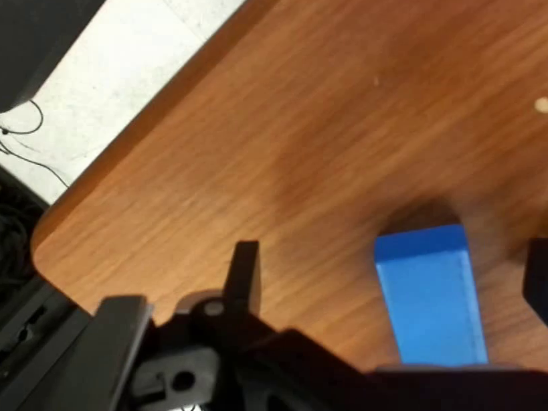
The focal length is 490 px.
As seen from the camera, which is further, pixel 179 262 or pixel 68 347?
pixel 68 347

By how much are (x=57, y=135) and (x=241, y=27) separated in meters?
1.110

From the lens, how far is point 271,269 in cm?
19.3

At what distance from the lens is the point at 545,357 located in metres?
0.190

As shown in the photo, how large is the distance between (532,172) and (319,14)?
0.084 meters

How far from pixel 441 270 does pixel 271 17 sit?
9.6cm

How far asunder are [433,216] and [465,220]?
11 millimetres

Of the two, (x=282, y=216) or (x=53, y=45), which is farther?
(x=53, y=45)

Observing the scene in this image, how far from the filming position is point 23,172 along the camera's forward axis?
121.7 centimetres

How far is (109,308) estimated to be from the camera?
11.2 cm

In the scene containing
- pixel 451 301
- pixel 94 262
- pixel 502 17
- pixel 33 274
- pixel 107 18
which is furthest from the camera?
pixel 33 274

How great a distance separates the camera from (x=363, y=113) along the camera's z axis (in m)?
0.155

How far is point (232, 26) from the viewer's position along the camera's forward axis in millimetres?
155

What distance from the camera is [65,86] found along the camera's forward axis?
1.076m

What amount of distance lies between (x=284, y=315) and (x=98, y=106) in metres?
0.993

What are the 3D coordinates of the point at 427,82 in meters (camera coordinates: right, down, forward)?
(0.047, -0.038, 0.146)

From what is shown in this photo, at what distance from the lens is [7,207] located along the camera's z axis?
1.185 meters

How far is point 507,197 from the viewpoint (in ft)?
0.520

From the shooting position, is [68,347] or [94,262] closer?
[94,262]

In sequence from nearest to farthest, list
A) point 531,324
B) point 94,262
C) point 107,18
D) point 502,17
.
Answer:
1. point 502,17
2. point 531,324
3. point 94,262
4. point 107,18

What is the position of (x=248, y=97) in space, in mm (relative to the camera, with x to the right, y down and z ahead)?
(-8, -35, 160)

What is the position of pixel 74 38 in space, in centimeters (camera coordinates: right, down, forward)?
(-8.9, -7.6, 23.0)

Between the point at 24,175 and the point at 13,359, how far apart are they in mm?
425
